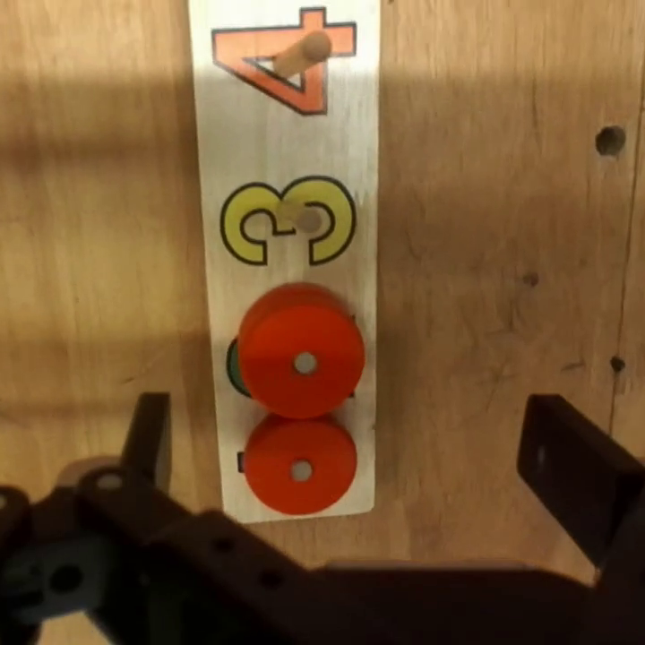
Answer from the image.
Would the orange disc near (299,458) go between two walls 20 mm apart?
No
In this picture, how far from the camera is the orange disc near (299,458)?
I'd estimate 211 mm.
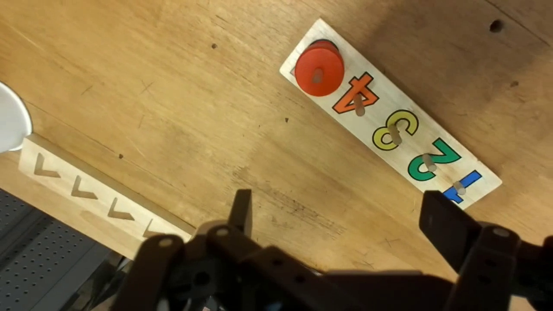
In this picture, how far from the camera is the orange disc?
I'd estimate 229 mm.
